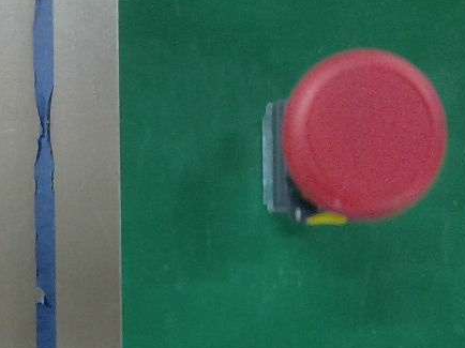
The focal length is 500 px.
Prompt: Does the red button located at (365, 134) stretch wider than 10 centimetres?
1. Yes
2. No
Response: 2.

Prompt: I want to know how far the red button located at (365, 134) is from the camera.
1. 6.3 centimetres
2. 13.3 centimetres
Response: 2.

